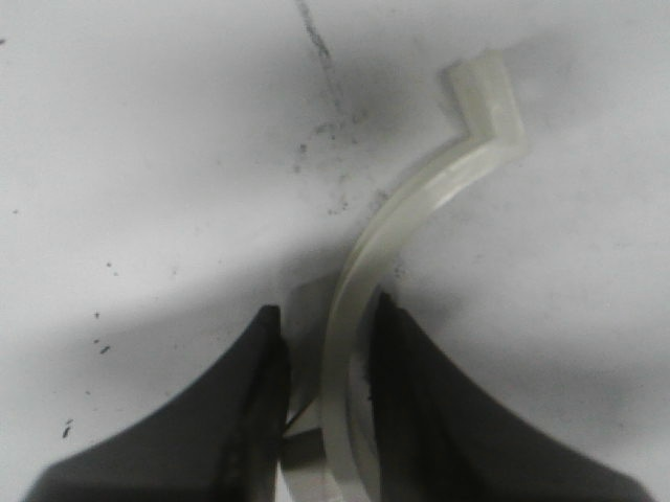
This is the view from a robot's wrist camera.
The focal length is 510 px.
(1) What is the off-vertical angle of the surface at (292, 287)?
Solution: ~90°
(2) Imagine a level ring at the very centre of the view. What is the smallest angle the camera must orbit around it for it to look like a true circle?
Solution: ~12°
